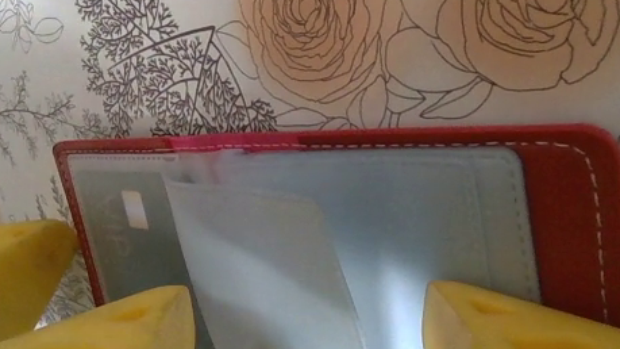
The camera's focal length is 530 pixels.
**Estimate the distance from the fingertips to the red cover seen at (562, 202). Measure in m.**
0.046 meters

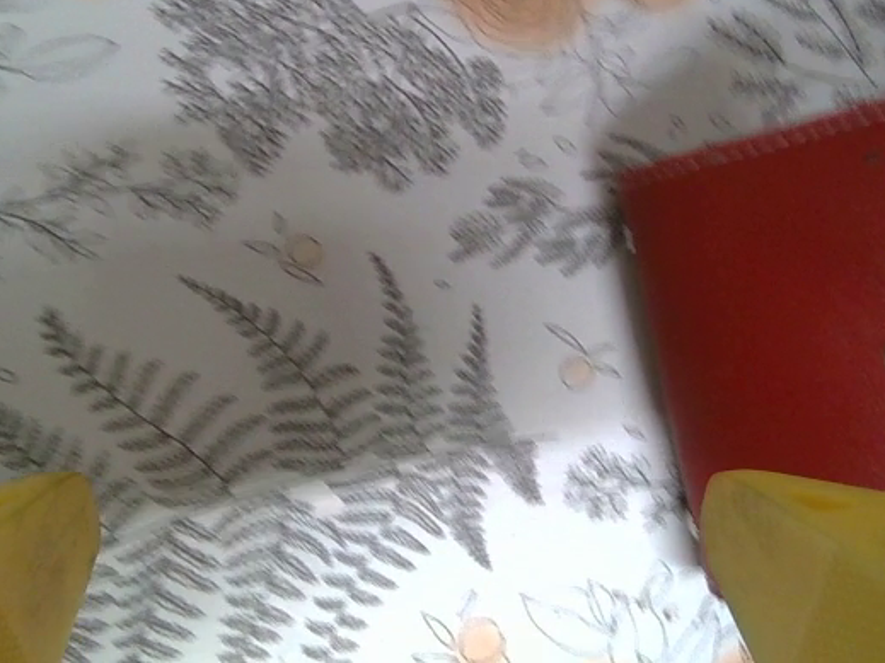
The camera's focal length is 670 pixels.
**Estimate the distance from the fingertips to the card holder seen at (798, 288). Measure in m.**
0.096 meters

